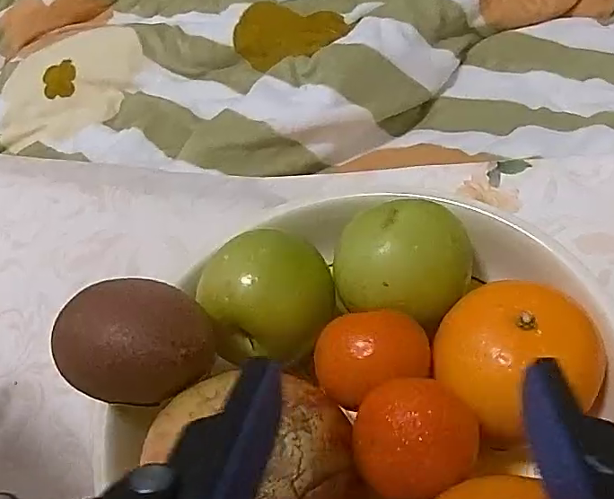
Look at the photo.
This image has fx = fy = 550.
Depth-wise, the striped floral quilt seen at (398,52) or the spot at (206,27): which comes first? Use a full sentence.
In this photo, of the striped floral quilt seen at (398,52) and the spot at (206,27), the one closer to the camera is the striped floral quilt seen at (398,52).

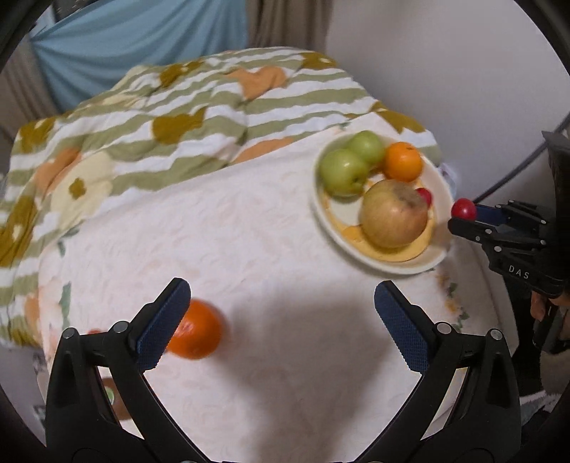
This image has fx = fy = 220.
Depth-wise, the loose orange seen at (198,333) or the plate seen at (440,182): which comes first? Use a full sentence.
In this photo, of the loose orange seen at (198,333) and the plate seen at (440,182), the one closer to the camera is the loose orange.

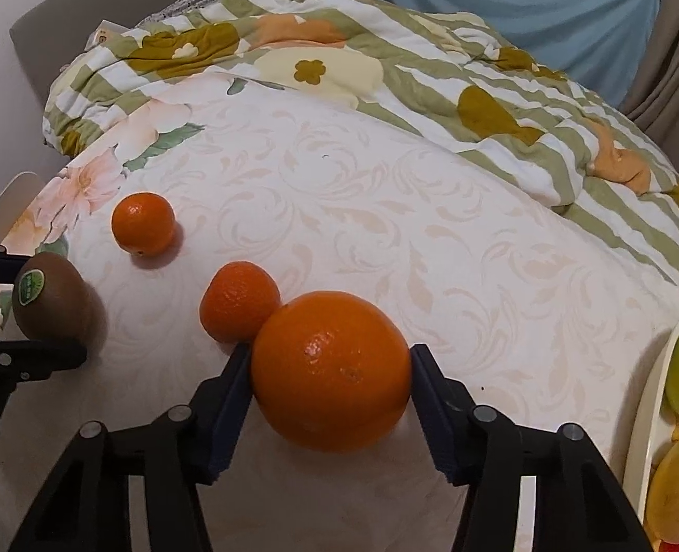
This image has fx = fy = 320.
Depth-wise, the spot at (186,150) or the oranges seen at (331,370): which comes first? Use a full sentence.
In this photo, of the spot at (186,150) and the oranges seen at (331,370), the one closer to the camera is the oranges seen at (331,370).

